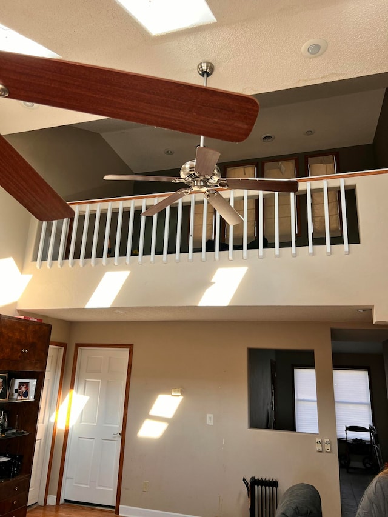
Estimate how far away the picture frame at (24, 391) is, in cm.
416.0
